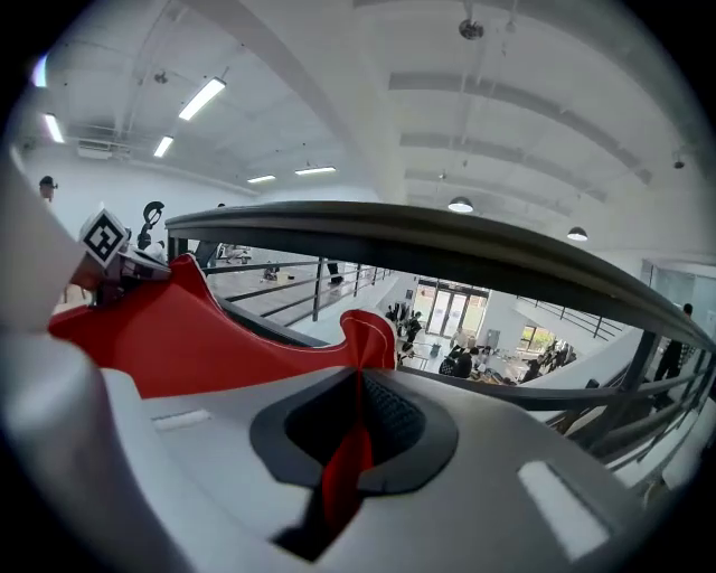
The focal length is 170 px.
Depth to the spot at pixel <484, 150>, please.
(A) 5.96 meters (B) 2.51 meters (C) 3.87 meters (D) 9.18 meters

B

Depth to the spot at pixel <433, 188>, please.
(A) 4.57 meters (B) 31.34 meters (C) 16.49 meters (D) 8.68 meters

A

Depth to the spot at pixel <484, 185>, please.
(A) 1.53 meters (B) 3.57 meters (C) 2.34 meters

B

Depth to the spot at pixel <284, 148>, please.
(A) 2.59 meters (B) 3.75 meters (C) 5.43 meters

B

Depth to the spot at pixel <413, 146>, please.
(A) 3.15 meters (B) 4.97 meters

A

Depth to the spot at pixel <302, 138>, please.
(A) 3.36 meters (B) 2.01 meters

A

depth of the spot at pixel <437, 181>
(A) 4.20 meters (B) 7.30 meters

A

So how far is the spot at pixel <433, 188> from the spot at pixel <413, 146>?
(A) 1.78 meters (B) 1.04 meters

A

